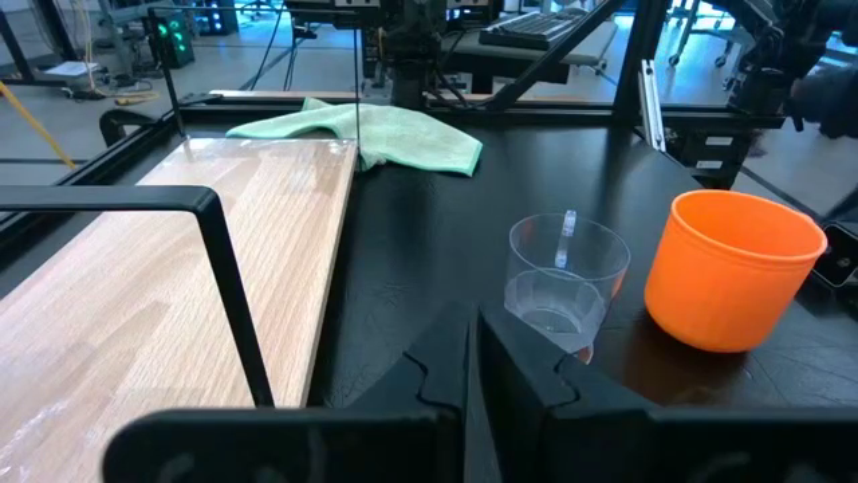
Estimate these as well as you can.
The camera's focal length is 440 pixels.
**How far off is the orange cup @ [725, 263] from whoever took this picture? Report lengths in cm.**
approximately 25.7 centimeters

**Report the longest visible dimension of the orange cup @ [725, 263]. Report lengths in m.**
approximately 0.112 meters

